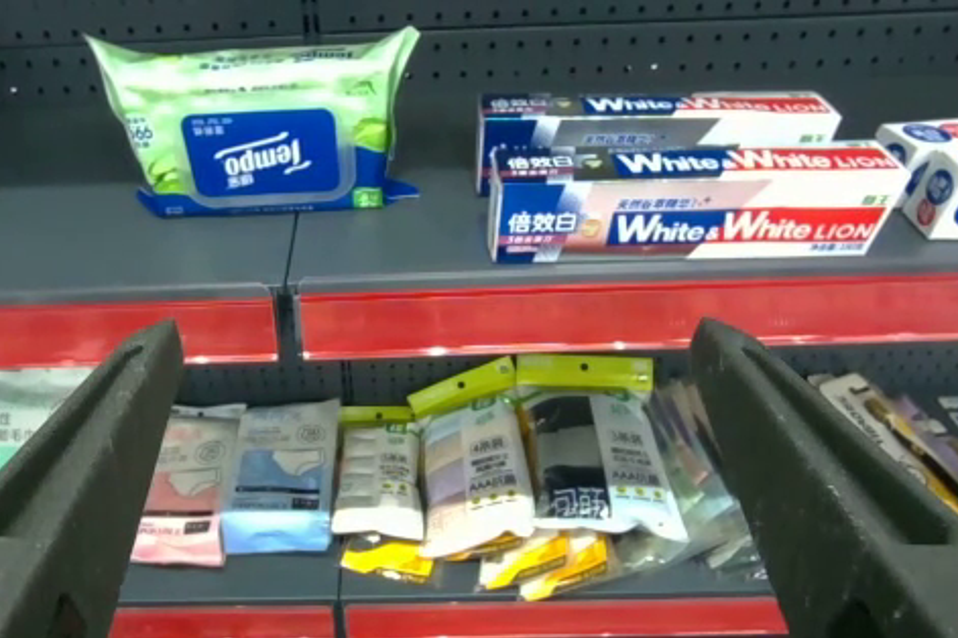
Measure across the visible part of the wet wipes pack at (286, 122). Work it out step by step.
Real size ≈ 16.4 cm
Edge pixels: (125, 127), (393, 120)
Size in the image = √((393 - 125)² + (127 - 120)²) = 268 px
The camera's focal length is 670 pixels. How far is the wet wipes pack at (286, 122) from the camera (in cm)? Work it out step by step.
Distance = focal length · real size / size in the image = 670 · 16.4 / 268 = 41.0 cm
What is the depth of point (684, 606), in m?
0.66
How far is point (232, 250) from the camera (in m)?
0.42
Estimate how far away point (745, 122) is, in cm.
41.5
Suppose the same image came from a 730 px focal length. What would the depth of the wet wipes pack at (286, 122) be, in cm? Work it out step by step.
Distance = focal length · real size / size in the image = 730 · 16.4 / 268 = 44.7 cm
